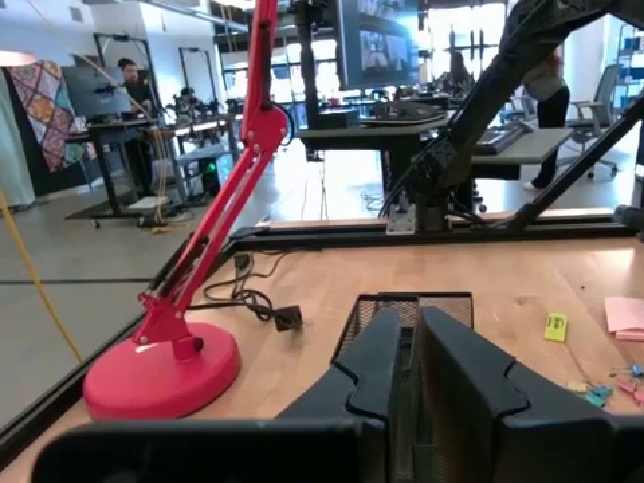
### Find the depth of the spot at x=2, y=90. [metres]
approximately 5.006 m

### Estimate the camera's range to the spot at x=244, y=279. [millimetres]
approximately 685 mm

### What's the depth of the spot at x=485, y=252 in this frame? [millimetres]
approximately 678 mm

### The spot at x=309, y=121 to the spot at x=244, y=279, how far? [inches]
approximately 34.5 in

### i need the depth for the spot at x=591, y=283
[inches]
approximately 21.2 in

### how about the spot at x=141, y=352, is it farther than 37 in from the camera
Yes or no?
no

